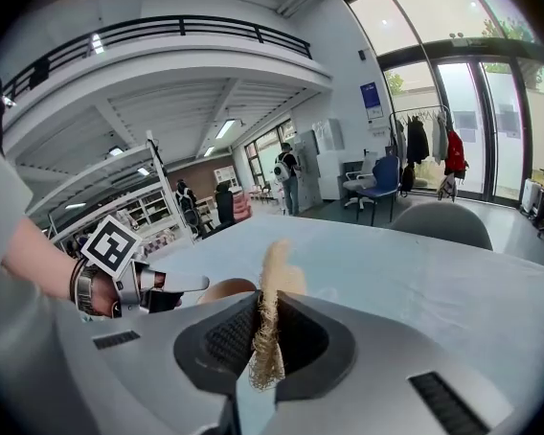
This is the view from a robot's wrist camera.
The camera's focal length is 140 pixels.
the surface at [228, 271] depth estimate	0.37 m
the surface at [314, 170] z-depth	3.25 m
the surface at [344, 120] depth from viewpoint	2.58 m
